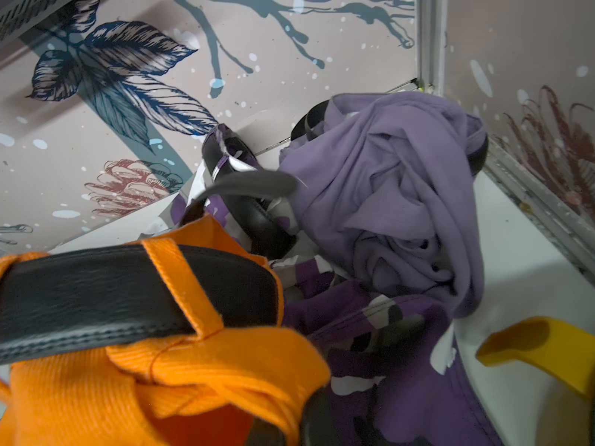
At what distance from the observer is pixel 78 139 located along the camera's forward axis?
53.7 cm

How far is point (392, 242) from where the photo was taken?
265mm

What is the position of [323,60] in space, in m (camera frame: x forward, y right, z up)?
(0.497, 0.052, 0.302)

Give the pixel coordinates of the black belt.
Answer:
(92, 297)

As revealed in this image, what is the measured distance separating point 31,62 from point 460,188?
0.704m

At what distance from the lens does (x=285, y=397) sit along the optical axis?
0.066m

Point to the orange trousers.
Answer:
(92,393)

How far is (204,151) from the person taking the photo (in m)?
0.409

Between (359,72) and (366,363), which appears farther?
(359,72)

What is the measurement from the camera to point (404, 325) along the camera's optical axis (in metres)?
0.232

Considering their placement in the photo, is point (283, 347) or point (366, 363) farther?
point (366, 363)

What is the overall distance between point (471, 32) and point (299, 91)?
0.983 feet

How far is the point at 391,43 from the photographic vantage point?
491mm

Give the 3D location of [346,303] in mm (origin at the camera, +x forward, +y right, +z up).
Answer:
(268, 51, -79)

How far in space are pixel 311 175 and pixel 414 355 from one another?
0.219 m

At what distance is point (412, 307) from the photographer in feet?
0.710

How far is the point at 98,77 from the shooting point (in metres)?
0.464

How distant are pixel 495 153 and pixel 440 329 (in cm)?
33.4
